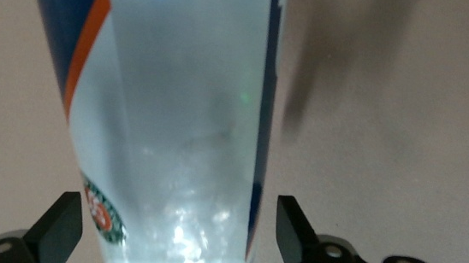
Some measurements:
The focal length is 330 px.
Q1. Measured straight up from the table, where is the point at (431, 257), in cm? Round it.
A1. 0 cm

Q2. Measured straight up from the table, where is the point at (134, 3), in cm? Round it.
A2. 7 cm

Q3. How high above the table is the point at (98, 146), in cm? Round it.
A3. 7 cm

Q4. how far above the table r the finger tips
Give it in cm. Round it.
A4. 3 cm

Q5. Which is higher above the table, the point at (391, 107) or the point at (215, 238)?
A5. The point at (215, 238)

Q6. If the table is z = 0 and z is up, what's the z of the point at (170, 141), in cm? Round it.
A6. 7 cm

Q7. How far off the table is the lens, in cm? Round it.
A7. 14 cm

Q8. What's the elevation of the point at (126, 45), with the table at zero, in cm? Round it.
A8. 7 cm

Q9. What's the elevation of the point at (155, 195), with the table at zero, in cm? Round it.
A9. 7 cm

